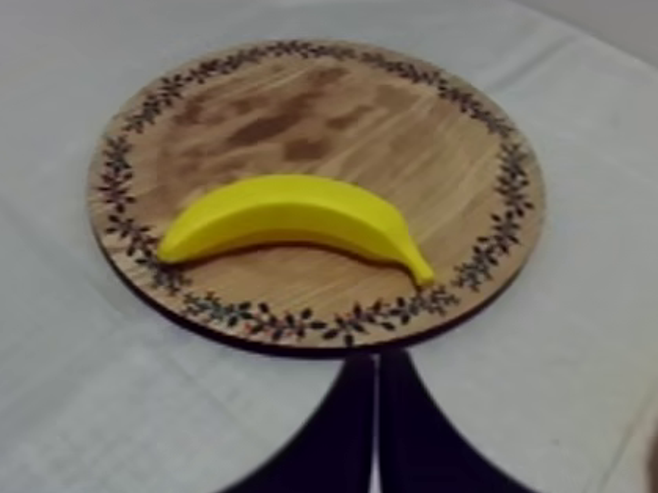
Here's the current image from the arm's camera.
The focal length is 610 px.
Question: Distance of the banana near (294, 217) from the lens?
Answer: 33.3cm

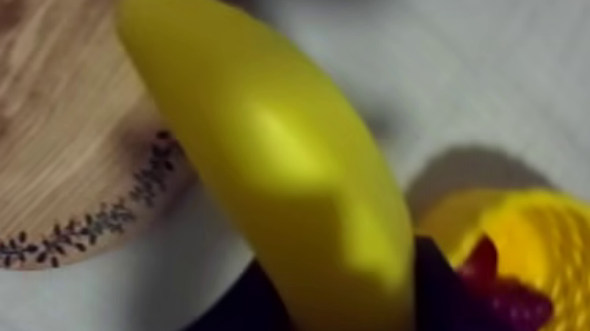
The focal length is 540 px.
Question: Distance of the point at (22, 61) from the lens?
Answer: 30.6cm

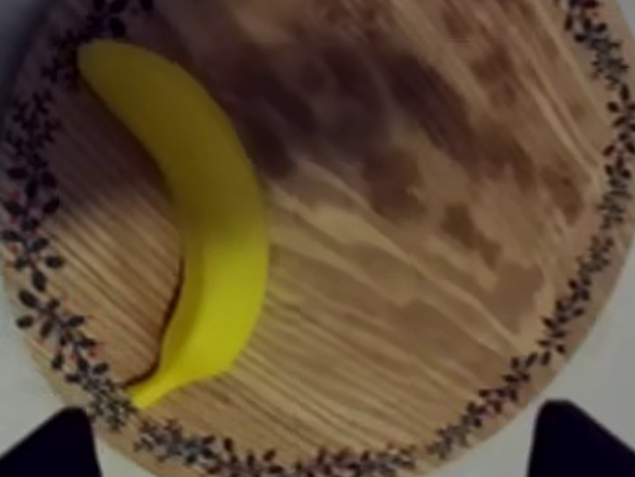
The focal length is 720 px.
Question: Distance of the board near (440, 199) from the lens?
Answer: 31.3cm

